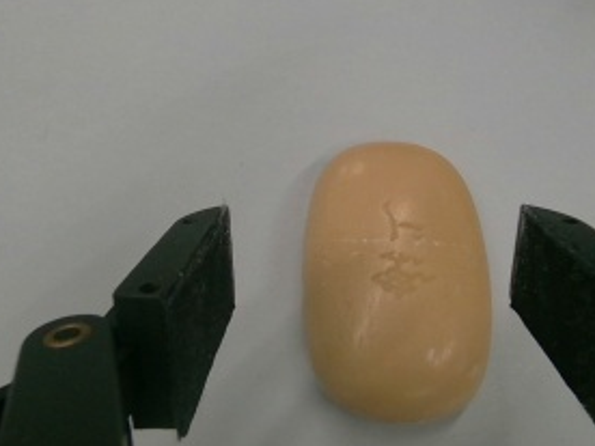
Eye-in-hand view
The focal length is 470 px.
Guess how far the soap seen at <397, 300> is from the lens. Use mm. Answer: 136 mm
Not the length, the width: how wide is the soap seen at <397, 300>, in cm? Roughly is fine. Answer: 6 cm
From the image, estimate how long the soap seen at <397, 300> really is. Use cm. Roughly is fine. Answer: 9 cm
